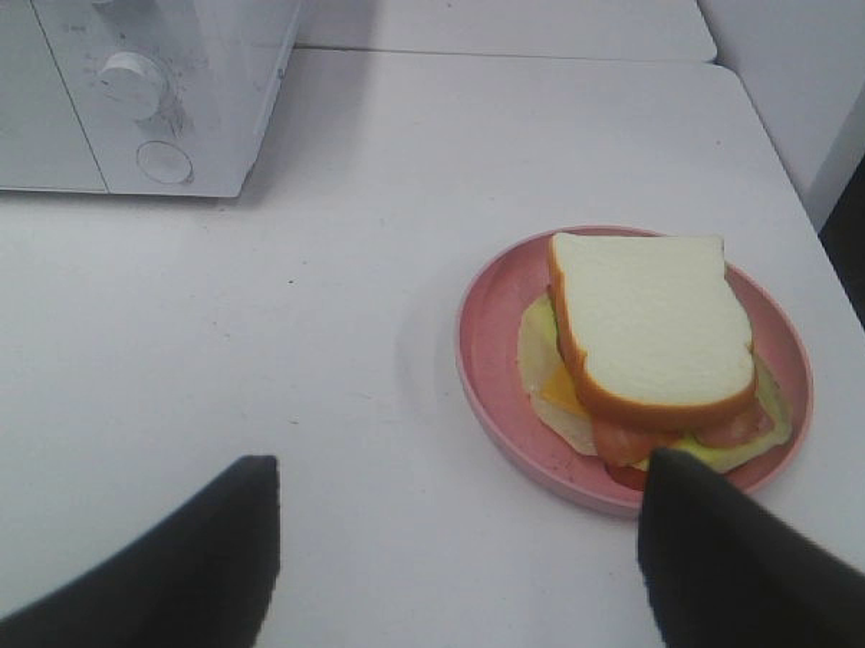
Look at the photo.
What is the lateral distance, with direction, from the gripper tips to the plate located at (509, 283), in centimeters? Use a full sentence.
For the fingers to line up with the plate located at (509, 283), the hand should shift 3.9 cm right.
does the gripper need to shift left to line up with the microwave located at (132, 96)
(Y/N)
Y.
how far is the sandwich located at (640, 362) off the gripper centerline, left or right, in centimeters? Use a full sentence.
Measured left/right from the fingertips, the sandwich located at (640, 362) sits 10.1 cm right.
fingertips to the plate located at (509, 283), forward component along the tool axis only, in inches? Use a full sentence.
The approach depth from the fingertips to the plate located at (509, 283) is about 13.6 in.
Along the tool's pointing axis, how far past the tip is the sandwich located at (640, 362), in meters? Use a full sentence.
The approach depth from the fingertips to the sandwich located at (640, 362) is about 0.245 m.
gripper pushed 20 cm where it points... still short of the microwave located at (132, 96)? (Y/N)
Y.
